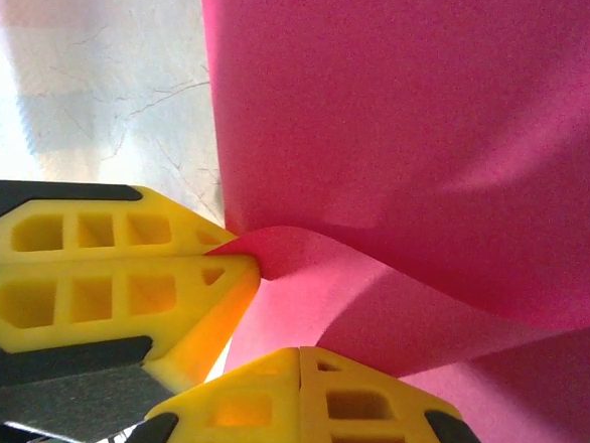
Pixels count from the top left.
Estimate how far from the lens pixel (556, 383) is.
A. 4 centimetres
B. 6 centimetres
B
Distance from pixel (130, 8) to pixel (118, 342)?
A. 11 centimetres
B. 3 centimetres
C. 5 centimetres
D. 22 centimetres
A
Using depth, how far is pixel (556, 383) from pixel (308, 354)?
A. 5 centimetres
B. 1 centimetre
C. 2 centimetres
A
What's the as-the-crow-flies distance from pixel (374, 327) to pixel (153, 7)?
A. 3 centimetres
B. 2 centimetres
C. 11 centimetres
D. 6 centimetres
C
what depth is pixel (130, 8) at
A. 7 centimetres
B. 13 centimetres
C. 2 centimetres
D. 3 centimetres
B
